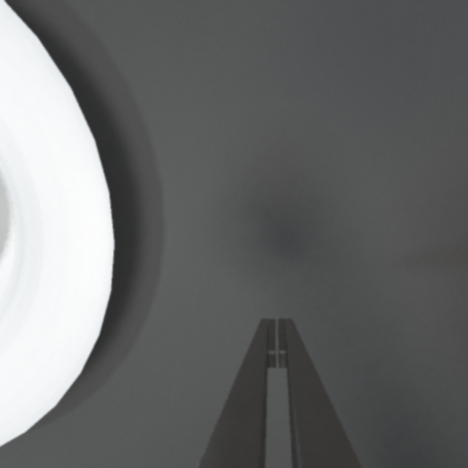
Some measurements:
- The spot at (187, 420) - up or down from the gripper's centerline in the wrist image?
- down
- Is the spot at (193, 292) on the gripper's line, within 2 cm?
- no
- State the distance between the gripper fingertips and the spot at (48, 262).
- 11.0 cm
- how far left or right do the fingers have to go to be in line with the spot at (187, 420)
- left: 4.5 cm
